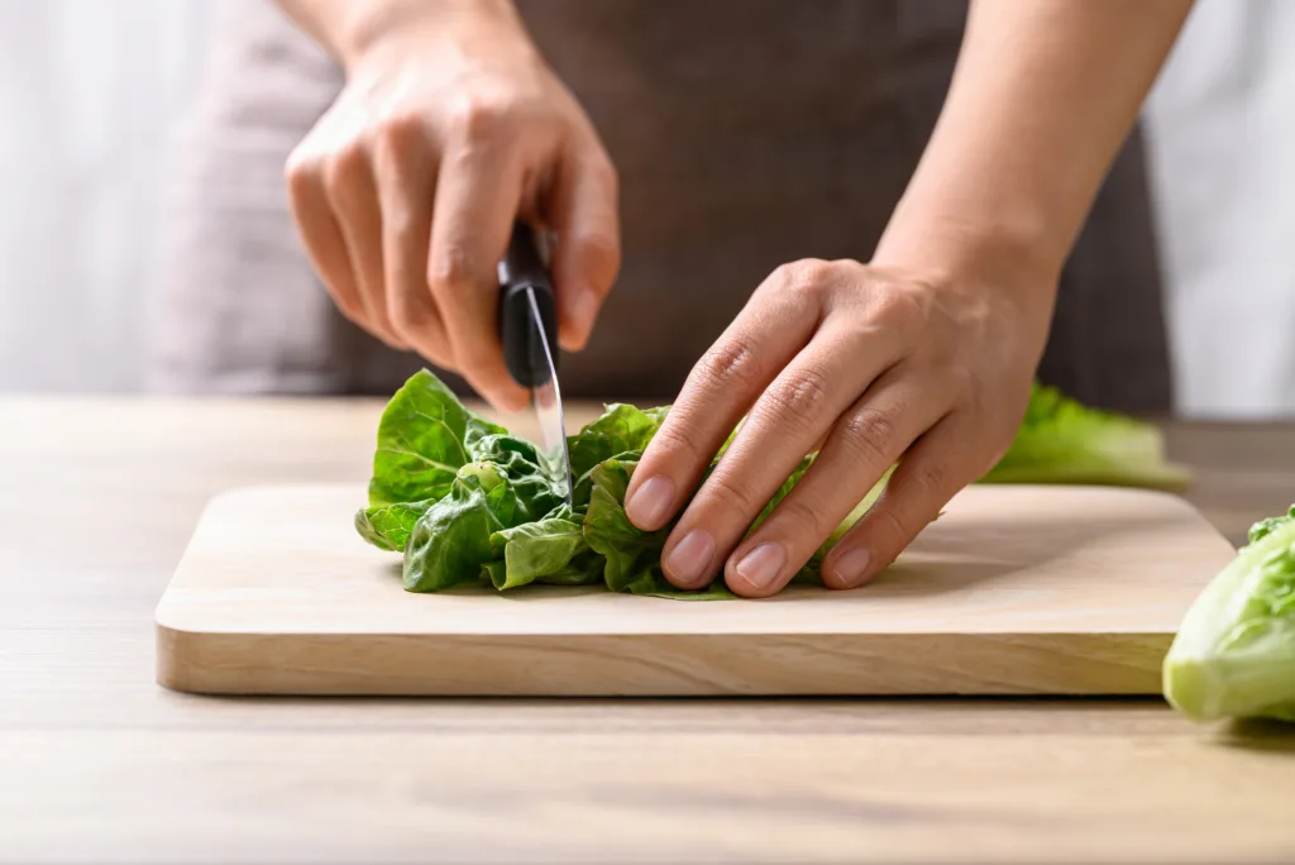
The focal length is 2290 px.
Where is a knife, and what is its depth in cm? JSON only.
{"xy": [535, 345], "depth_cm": 78.6}
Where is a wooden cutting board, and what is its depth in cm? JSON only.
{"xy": [600, 641], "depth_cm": 63.9}
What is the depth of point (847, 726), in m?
0.622
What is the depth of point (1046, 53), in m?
0.820
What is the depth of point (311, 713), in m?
0.627
